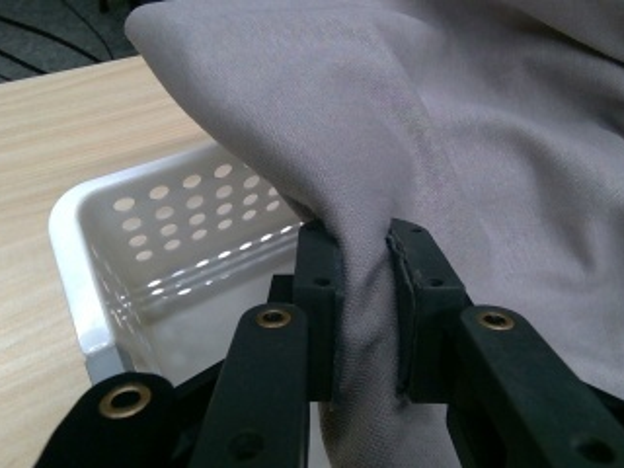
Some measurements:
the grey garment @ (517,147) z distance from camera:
16.1 cm
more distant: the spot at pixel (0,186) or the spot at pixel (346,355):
the spot at pixel (0,186)
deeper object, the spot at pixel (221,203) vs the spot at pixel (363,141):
the spot at pixel (221,203)
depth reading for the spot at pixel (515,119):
16.3 cm
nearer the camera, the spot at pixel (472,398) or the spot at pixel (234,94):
the spot at pixel (472,398)
